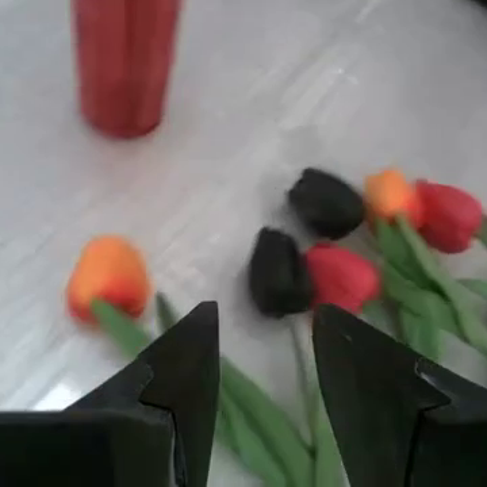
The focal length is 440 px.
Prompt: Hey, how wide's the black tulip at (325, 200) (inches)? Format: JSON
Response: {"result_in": 1.7}

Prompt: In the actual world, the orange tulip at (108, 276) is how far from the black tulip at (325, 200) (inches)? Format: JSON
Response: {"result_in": 5.0}

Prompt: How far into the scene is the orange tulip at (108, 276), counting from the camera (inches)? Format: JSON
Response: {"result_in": 7.8}

